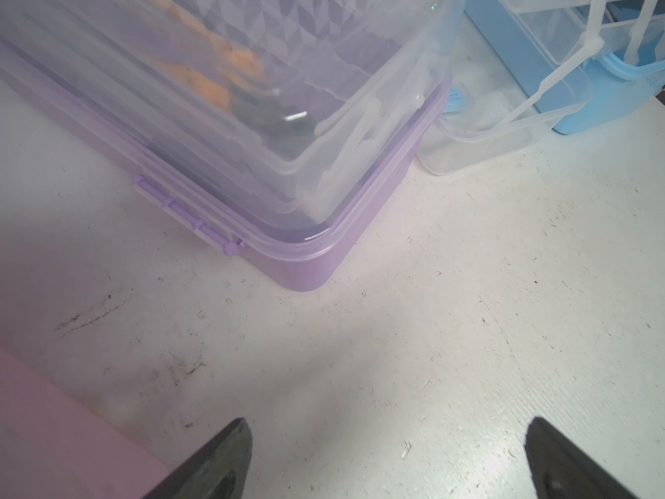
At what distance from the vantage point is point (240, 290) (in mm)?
191

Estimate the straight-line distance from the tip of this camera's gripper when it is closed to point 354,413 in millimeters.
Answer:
85

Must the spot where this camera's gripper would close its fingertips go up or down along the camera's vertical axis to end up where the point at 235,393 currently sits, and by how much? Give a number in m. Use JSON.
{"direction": "down", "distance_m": 0.025}

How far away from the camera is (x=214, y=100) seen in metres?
0.103

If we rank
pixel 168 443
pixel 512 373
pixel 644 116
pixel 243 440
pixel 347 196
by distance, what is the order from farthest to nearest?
pixel 644 116 > pixel 512 373 > pixel 168 443 > pixel 347 196 > pixel 243 440

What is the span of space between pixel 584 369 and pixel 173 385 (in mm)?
285

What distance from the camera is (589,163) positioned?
272 mm

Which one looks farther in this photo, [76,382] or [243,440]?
[76,382]

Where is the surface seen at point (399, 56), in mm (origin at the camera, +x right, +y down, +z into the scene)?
(26, -69, 107)

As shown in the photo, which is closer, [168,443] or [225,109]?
[225,109]

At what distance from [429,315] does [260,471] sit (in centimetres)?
13.6

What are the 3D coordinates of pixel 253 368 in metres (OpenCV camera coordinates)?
(-0.046, 0.068, 0.174)

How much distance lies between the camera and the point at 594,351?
0.642 feet

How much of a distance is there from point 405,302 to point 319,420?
0.091 meters

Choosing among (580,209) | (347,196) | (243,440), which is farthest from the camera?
(580,209)

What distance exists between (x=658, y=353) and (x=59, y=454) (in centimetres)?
41.0

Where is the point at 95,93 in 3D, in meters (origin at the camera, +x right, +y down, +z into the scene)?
(-0.093, -0.058, 0.127)

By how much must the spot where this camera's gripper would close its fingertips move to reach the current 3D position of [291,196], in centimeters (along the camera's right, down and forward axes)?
(-2.6, -7.1, 1.2)

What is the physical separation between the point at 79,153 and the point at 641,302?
1.514 ft

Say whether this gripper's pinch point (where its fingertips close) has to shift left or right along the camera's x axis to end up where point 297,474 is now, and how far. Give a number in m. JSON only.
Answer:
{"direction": "left", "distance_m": 0.031}

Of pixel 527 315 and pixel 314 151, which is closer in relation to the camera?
pixel 314 151

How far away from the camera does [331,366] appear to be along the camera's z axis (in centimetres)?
17.7

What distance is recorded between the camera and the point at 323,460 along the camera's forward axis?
157mm

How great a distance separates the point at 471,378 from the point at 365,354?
0.077 meters

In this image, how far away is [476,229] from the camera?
0.228m

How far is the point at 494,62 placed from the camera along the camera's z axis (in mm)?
312

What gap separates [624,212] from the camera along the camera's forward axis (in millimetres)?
252
